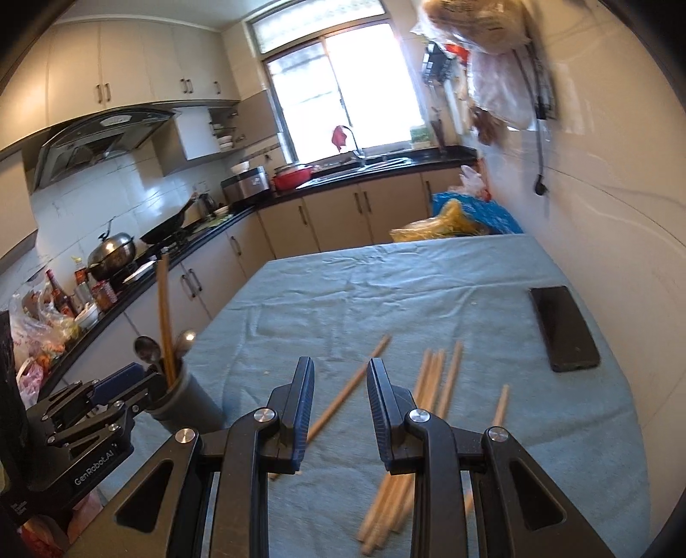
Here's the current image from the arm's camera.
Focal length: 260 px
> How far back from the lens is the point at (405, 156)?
~167.8 centimeters.
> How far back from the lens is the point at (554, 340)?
~24.6 centimeters.
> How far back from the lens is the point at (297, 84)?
~166.5 centimeters.
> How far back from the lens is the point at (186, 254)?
~112.6 centimeters.
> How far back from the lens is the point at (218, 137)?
~174.7 centimeters.
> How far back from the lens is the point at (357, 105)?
~166.0 centimeters.
